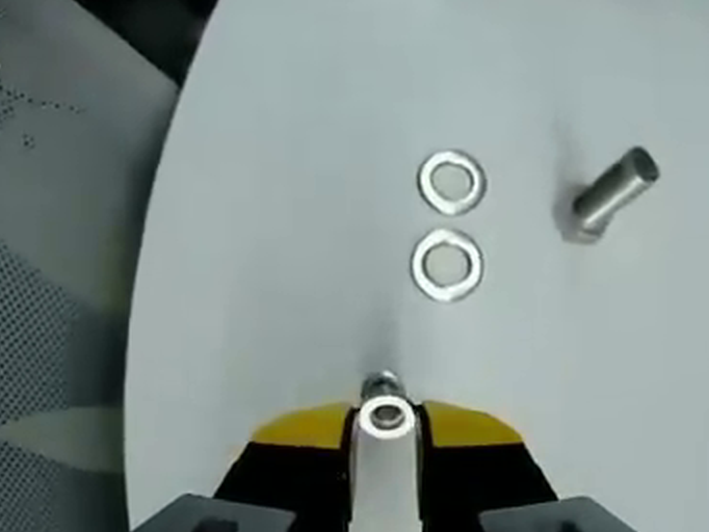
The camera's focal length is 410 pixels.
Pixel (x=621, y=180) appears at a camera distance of one hundred forty-three millimetres.
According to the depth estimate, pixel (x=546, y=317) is one hundred eighty-nine millimetres from the camera.
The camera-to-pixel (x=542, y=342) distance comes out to one hundred eighty-six millimetres.
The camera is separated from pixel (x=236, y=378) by one hundred ninety millimetres.
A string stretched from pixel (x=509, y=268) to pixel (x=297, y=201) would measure one hundred fifteen millimetres.
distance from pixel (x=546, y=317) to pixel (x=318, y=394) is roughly one hundred eighteen millimetres
